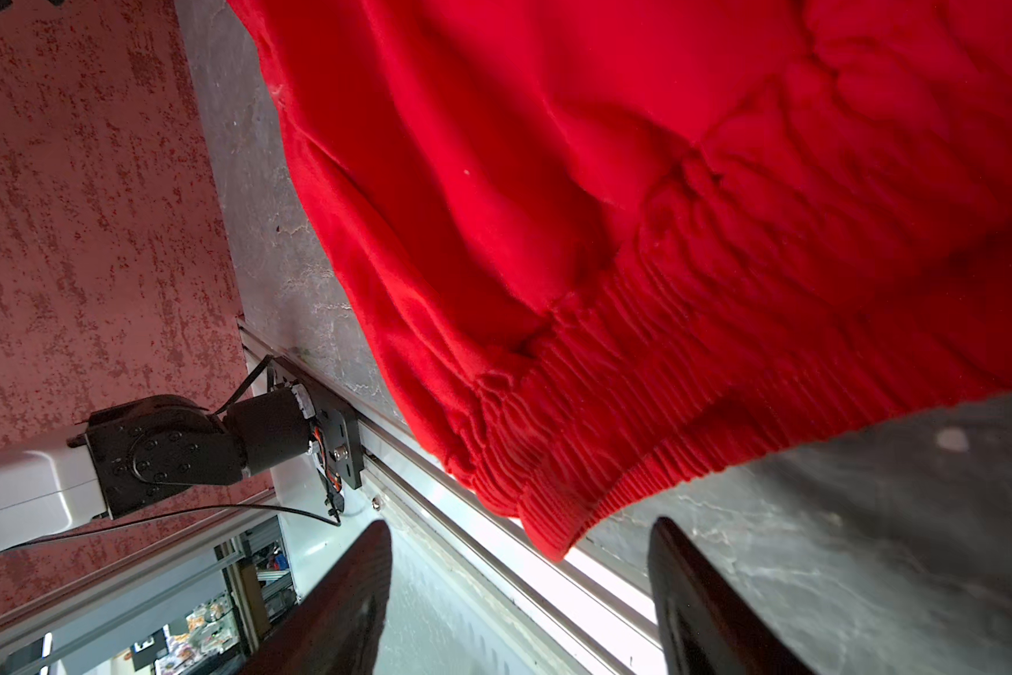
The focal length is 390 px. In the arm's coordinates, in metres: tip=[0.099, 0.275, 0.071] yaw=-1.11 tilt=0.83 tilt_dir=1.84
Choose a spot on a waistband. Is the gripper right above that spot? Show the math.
Waistband: pixel (659, 365)
Where the gripper would land: (559, 503)
Error right in the picture: about 0.017 m
Error up in the picture: about 0.039 m
Picture right, in the arm's axes = (cos(yaw), sin(yaw)) = (cos(-1.11), sin(-1.11)) = (0.445, -0.896)
Picture up, in the arm's axes = (-sin(yaw), cos(yaw)) = (0.896, 0.445)
Move = error right * picture right + error up * picture up = 0.017 * (0.445, -0.896) + 0.039 * (0.896, 0.445) = (0.043, 0.002) m
Target = tip + move = (0.099, 0.275) + (0.043, 0.002) = (0.142, 0.277) m
Length of the move = sqrt(0.043^2 + 0.002^2) = 0.043 m
Lined up (within 0.02 m)? 0.043 >= 0.02, so no
